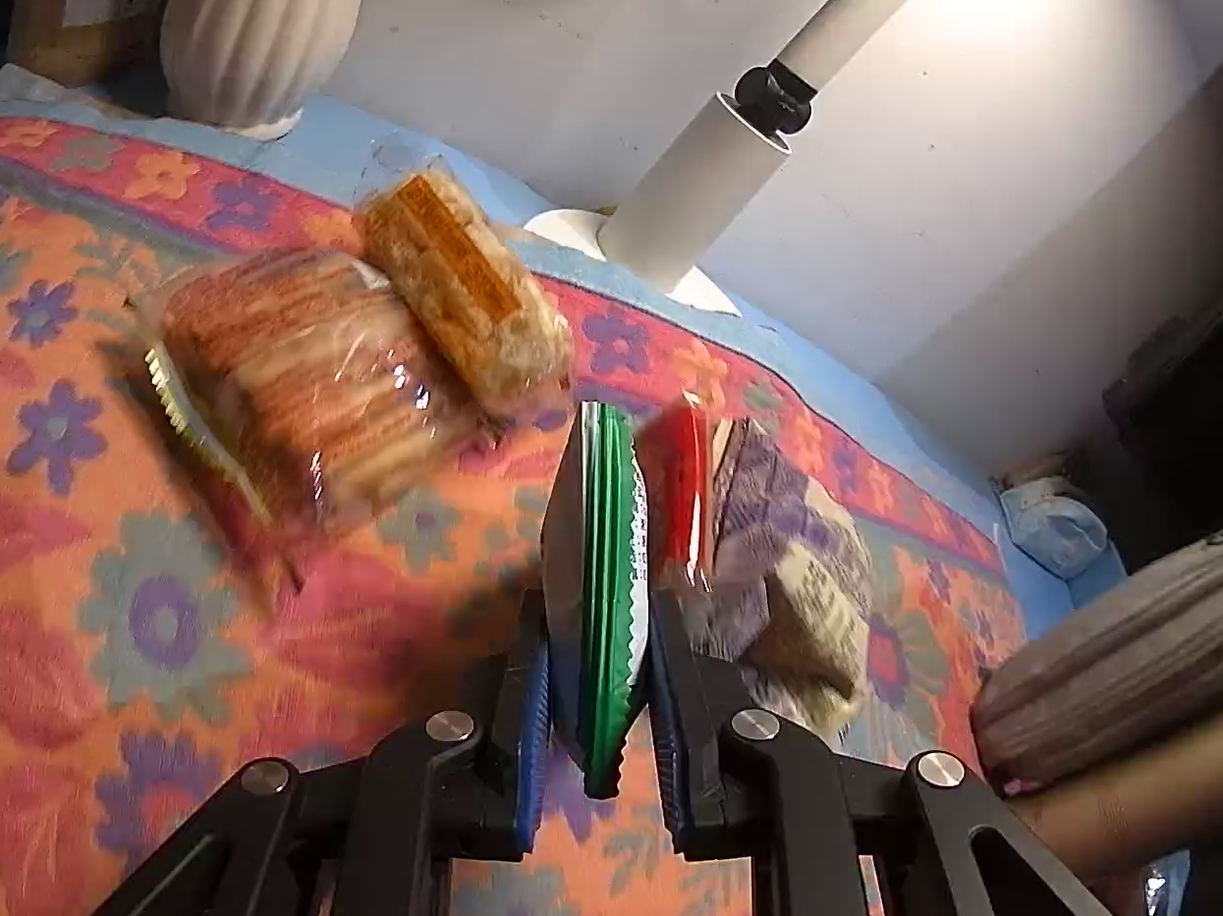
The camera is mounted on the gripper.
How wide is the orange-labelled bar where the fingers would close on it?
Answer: About 3.3 cm.
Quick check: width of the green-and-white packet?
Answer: About 1.8 cm.
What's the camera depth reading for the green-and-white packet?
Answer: About 9.8 cm.
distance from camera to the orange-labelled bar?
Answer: About 15.6 cm.
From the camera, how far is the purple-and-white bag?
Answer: About 16.1 cm.
